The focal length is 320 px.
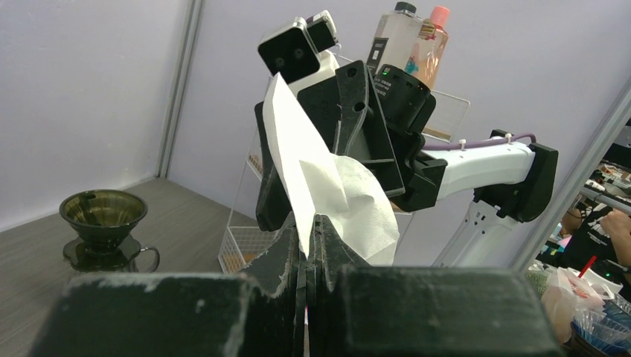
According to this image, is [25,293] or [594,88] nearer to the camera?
[25,293]

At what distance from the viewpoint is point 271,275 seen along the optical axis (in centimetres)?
7.6

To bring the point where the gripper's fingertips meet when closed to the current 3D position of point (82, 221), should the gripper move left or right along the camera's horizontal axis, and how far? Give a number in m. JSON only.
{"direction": "left", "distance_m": 0.335}

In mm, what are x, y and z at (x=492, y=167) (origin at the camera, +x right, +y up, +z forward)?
(235, 15, 424)

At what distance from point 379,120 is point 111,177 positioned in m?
0.80

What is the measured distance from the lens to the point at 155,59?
79.9cm

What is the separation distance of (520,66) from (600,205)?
1.07m

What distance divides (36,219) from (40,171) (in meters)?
0.10

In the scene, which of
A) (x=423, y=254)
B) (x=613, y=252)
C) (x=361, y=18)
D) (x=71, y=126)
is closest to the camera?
(x=71, y=126)

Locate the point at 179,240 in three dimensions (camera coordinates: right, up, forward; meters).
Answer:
(-0.305, -0.138, 0.719)

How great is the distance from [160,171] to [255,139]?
0.50 metres

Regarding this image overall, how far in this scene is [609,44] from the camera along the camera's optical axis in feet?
2.19

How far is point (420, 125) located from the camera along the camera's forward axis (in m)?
0.34

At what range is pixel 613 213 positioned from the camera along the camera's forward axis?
1.20 metres

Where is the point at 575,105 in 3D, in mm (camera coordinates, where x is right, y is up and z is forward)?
(577, 164, 705)

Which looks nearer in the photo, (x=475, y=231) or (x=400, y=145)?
(x=400, y=145)

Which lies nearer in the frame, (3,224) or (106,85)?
(3,224)

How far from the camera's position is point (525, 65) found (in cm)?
70.8

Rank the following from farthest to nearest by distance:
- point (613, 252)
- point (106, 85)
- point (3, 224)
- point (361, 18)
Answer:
point (613, 252) > point (361, 18) > point (106, 85) > point (3, 224)

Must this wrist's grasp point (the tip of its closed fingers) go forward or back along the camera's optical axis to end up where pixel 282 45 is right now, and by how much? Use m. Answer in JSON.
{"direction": "forward", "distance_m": 0.108}

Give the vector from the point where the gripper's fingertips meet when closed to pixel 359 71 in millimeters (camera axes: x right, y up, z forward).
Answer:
(35, 95, 81)

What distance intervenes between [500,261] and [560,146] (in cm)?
31.9

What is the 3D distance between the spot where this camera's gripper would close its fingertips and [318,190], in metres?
0.01

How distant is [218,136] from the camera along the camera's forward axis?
92.4cm

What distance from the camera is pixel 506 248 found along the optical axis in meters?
0.82

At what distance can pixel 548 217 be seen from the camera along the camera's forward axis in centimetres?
77.1

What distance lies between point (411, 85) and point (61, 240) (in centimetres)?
67.5
